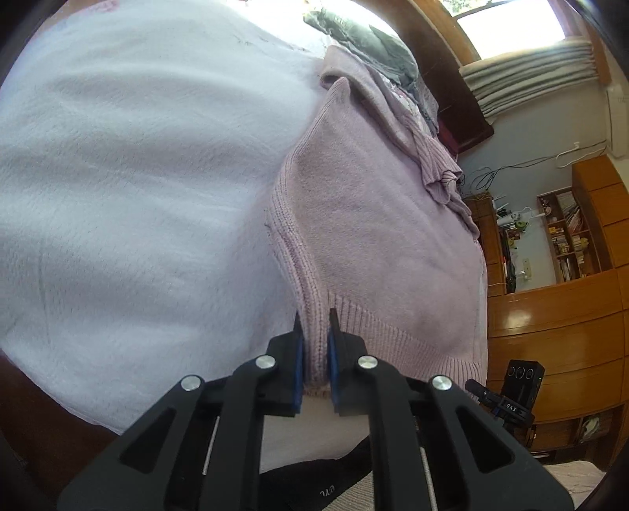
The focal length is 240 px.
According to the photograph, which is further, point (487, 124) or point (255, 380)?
point (487, 124)

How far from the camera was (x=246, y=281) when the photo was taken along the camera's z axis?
158mm

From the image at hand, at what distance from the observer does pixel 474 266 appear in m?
0.44

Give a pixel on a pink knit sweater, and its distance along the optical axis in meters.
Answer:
[374, 219], 0.258 meters

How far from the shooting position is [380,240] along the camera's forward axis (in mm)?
256

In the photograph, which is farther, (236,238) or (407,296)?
(407,296)

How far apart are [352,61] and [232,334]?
477 mm

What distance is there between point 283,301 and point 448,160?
1.447ft

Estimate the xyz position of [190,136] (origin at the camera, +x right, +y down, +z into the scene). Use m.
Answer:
(-0.099, -0.095, 0.155)

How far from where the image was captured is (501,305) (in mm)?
1662

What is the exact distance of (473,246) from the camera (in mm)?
475

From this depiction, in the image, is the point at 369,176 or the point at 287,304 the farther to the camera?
the point at 369,176

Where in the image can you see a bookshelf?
(569, 235)

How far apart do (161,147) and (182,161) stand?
0.02 meters

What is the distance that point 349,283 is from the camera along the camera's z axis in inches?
8.31

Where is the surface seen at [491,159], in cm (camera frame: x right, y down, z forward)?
(178.8, -100.7, 183.8)

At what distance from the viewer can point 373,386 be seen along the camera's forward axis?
0.07 metres

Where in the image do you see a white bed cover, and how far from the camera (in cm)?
(137, 177), 12.7 cm

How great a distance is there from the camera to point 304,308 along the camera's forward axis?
10.5 cm

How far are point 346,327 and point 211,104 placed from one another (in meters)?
0.23
